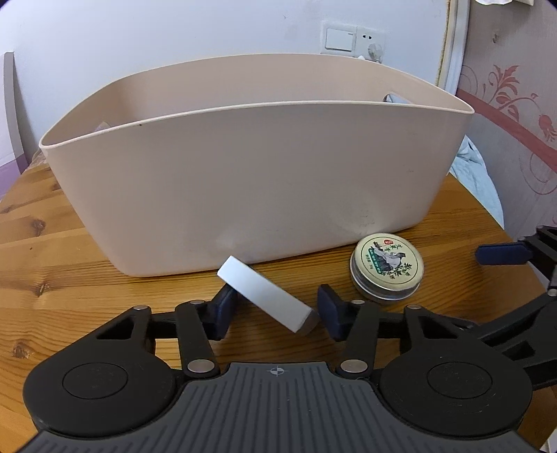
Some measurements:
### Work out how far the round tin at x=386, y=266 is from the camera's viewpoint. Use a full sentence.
Relative to the camera, the round tin at x=386, y=266 sits at a depth of 16.2 cm.

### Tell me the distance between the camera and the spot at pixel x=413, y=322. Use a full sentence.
The spot at pixel x=413, y=322 appears at a camera distance of 8.1 cm.

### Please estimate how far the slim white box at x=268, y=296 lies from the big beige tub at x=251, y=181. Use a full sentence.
The big beige tub at x=251, y=181 lies at a distance from the slim white box at x=268, y=296 of about 5.8 cm.

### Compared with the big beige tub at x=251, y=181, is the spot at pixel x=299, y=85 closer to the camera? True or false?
False.

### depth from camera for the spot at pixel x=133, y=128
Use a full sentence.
From the lens, the spot at pixel x=133, y=128 is about 8.3 cm away.

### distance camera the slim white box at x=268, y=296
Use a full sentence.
The estimated depth of the slim white box at x=268, y=296 from the camera is 12.9 cm.

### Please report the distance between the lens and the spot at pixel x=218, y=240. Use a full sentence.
The estimated depth of the spot at pixel x=218, y=240 from the camera is 14.5 cm.

